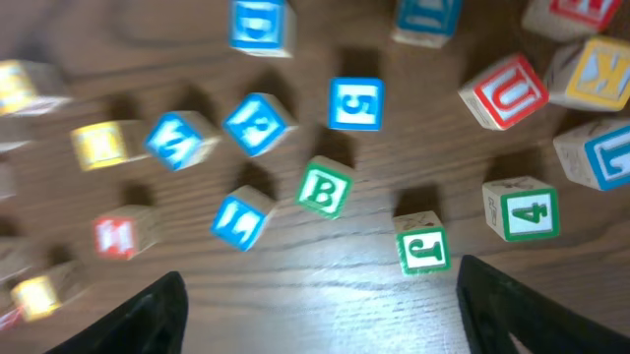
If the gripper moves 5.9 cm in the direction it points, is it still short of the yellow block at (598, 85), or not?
yep

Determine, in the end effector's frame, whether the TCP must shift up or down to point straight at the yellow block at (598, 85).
up

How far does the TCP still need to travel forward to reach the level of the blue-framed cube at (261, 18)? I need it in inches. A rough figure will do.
~5 in

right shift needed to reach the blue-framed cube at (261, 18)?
nope

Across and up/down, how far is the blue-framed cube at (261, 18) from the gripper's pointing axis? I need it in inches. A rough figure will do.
1 in left, 3 in up

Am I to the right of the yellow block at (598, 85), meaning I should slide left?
nope

